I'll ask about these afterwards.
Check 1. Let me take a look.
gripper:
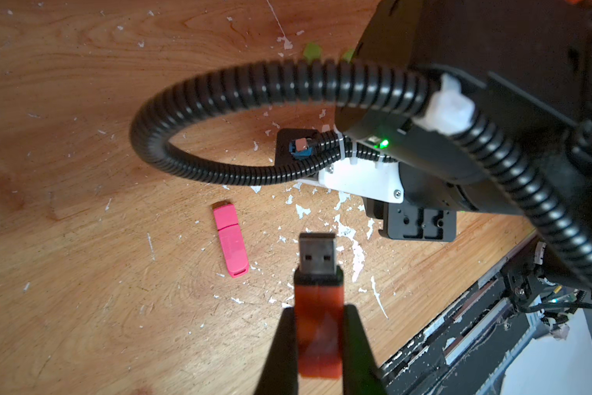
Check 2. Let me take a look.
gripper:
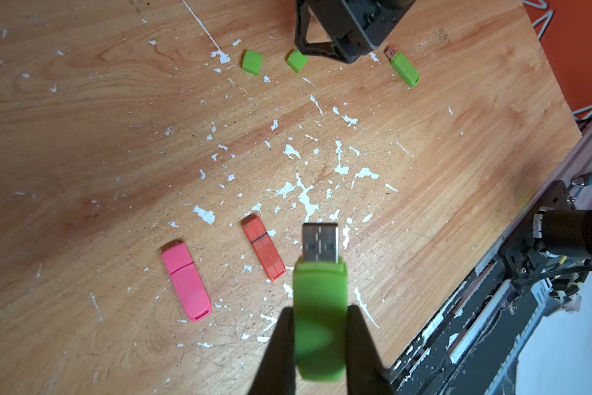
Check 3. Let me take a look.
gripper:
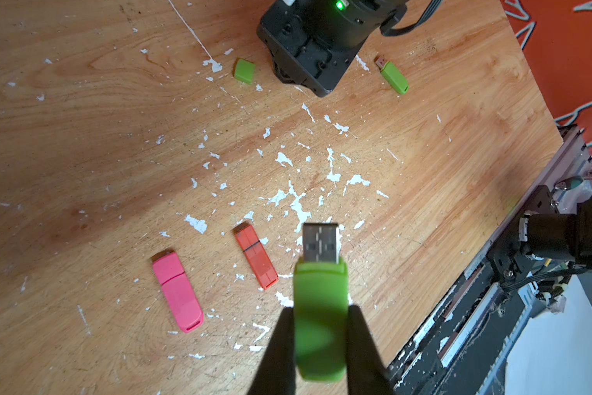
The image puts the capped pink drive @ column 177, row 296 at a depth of 20.7 centimeters.
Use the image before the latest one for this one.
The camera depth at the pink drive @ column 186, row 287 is 20.9 centimeters.
